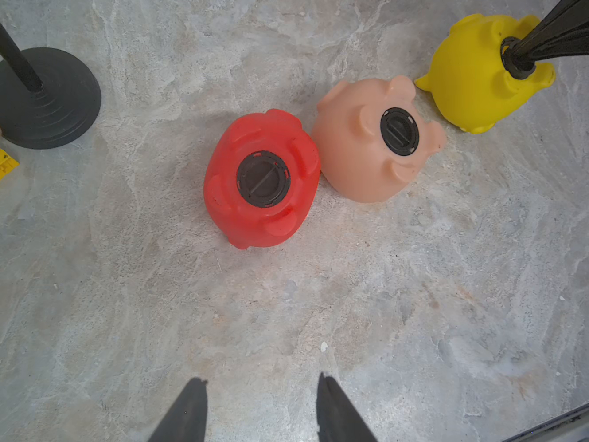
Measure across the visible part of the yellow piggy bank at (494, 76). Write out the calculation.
Real size ≈ 12.0 cm
Endpoints: (456, 23), (517, 108)
Size in pixels = √((517 - 456)² + (108 - 23)²) = 105 px
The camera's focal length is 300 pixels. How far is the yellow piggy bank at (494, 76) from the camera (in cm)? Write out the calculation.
Distance from the camera = focal length × real size / size in pixels = 300 × 12.0 / 105 = 34.3 cm
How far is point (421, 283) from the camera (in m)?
0.33
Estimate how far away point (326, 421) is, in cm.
7.8
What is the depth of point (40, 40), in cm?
34.3
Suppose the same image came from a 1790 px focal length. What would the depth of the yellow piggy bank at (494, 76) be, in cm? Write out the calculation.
Distance from the camera = focal length × real size / size in pixels = 1790 × 12.0 / 105 = 204.6 cm
